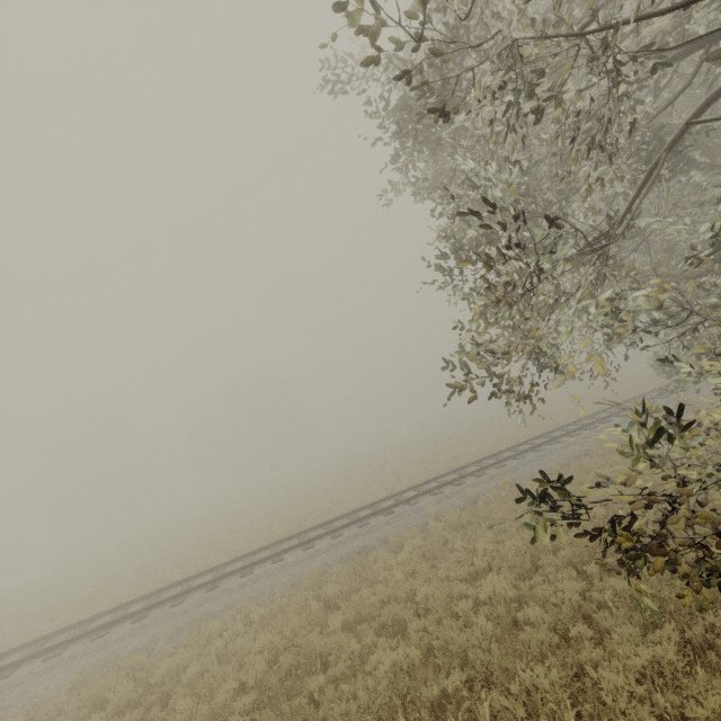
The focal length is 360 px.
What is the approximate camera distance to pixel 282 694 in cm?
624

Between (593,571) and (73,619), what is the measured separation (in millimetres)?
19145

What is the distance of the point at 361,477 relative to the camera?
85.5ft

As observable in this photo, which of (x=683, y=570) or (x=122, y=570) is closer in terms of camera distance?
(x=683, y=570)

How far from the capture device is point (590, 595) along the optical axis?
686cm

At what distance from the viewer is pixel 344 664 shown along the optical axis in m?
6.64

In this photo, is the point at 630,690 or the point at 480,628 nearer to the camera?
the point at 630,690

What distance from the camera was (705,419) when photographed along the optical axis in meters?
4.02

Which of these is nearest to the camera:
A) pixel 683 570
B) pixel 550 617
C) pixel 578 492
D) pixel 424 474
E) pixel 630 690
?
pixel 683 570

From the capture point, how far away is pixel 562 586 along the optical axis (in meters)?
6.64

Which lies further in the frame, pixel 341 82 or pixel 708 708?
pixel 341 82

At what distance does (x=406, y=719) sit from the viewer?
475 cm

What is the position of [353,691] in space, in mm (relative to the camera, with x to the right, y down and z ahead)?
(-124, 5593, 6098)

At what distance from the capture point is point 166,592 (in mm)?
13109

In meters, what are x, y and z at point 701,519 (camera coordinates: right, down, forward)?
(3.25, 1.52, 3.44)

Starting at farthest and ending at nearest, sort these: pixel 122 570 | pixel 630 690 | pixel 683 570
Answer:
1. pixel 122 570
2. pixel 630 690
3. pixel 683 570

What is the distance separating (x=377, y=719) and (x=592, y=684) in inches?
126

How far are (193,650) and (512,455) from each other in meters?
13.4

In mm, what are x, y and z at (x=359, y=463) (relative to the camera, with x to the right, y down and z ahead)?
(-52, 9507, 33250)
